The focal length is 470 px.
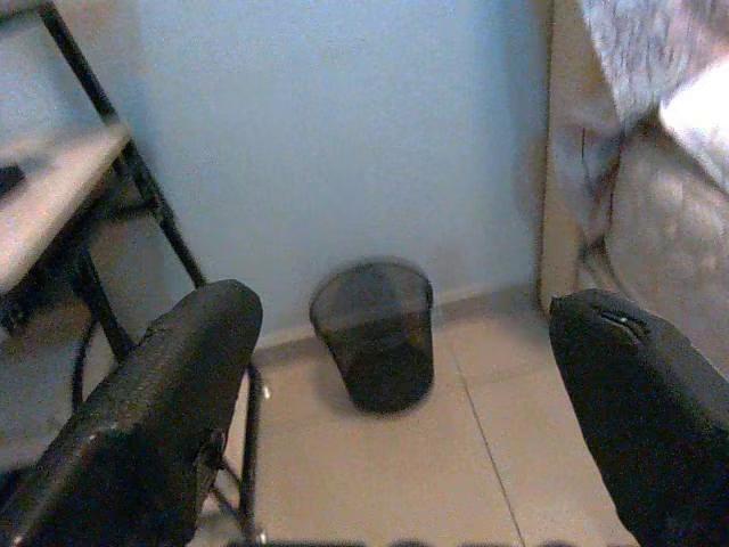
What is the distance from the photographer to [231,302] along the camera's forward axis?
89 mm

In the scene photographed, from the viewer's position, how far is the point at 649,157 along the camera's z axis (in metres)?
0.650

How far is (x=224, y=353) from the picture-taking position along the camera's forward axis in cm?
8.2

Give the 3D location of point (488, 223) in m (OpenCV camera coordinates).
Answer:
(0.261, -0.110, 1.015)

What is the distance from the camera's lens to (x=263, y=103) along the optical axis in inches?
32.82

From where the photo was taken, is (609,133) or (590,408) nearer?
(590,408)

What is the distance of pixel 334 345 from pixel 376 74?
544mm

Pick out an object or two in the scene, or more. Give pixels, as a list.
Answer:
- bin [376, 335]

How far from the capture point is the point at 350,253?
40.51 inches

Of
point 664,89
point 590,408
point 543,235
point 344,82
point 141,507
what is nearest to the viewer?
point 141,507

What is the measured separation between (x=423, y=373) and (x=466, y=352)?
134 millimetres

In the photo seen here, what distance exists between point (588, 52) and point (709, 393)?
69.2cm

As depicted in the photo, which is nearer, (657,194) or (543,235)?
(657,194)

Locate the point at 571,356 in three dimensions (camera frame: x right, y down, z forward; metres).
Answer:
(0.040, 0.016, 0.092)

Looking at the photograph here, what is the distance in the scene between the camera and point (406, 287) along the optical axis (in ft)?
3.548

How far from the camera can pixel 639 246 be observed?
0.710 metres

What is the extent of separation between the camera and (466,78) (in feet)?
2.777

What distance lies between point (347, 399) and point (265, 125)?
60.6 cm
